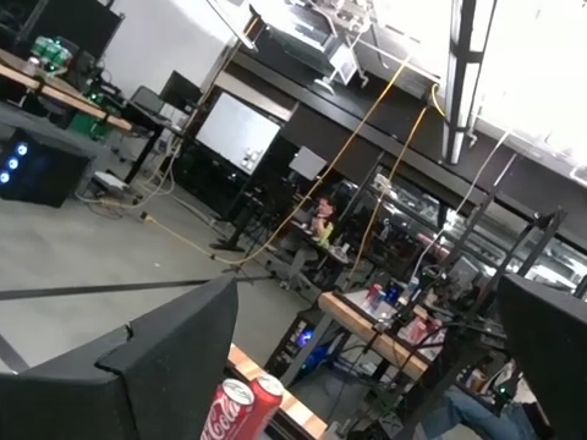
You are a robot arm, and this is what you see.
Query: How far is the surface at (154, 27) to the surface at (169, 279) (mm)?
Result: 3119 mm
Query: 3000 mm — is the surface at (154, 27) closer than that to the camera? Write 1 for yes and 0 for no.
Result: 0
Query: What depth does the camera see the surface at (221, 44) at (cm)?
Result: 532.4 cm
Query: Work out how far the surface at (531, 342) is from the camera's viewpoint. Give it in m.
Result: 0.086 m
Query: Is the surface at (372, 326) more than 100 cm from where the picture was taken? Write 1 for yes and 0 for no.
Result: 1
